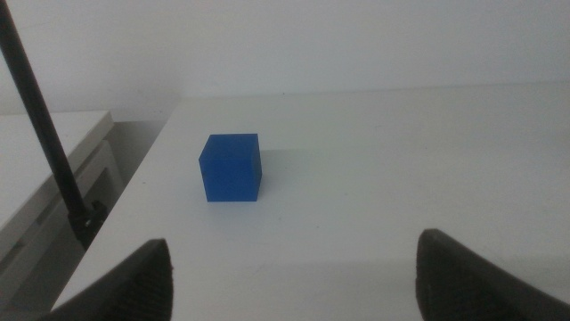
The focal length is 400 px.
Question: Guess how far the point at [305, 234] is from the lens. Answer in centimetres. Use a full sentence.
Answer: The point at [305, 234] sits 34.9 centimetres from the camera.

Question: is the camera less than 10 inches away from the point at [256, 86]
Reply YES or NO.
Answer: NO

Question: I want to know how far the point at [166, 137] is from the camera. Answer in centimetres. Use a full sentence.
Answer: The range from the camera to the point at [166, 137] is 53.3 centimetres.

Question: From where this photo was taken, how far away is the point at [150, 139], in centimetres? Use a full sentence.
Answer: The point at [150, 139] appears at a camera distance of 68.5 centimetres.

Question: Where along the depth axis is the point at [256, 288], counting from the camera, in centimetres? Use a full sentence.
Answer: The camera is separated from the point at [256, 288] by 30.2 centimetres.

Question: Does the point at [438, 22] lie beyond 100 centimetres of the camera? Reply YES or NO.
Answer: NO

